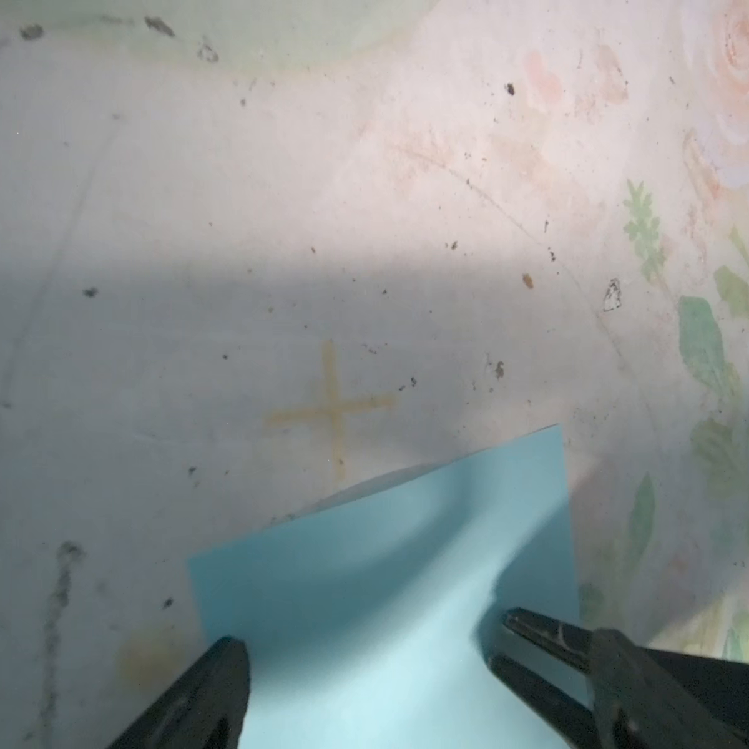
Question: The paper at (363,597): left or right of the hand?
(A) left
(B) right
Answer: (A)

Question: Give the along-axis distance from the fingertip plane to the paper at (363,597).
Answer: 1.0 centimetres.

